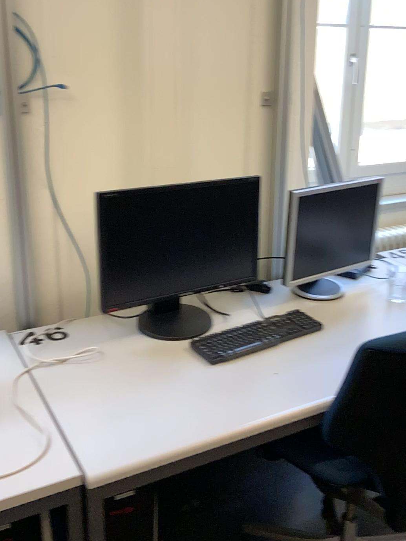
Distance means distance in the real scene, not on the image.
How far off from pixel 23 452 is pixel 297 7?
1735 mm

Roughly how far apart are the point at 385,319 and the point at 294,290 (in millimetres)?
354

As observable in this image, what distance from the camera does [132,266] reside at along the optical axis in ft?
6.19

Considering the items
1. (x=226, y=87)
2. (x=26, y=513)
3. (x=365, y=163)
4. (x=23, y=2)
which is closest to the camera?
(x=26, y=513)

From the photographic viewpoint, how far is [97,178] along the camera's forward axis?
2.13 m

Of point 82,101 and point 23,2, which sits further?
point 82,101

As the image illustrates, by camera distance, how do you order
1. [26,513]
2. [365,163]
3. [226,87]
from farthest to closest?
[365,163], [226,87], [26,513]

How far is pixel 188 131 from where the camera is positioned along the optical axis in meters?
2.20

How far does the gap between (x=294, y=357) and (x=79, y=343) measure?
0.65 meters

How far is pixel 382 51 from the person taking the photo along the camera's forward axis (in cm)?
320

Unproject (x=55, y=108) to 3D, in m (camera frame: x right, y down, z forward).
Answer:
(-0.47, -0.52, 1.98)

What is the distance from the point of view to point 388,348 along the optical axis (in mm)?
1499

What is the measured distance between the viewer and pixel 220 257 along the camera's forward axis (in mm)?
2043

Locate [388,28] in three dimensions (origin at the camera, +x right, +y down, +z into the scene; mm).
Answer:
(974, -1270, 3168)

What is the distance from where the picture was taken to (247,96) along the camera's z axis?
2279 millimetres

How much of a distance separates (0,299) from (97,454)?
84 cm

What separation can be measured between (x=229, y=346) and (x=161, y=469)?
511 millimetres

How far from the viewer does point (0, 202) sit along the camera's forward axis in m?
1.95

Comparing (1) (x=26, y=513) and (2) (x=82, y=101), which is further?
(2) (x=82, y=101)

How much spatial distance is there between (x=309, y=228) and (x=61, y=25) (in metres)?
1.06

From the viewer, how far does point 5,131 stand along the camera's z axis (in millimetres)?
1875

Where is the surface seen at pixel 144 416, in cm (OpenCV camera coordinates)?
(-14, 36, 157)
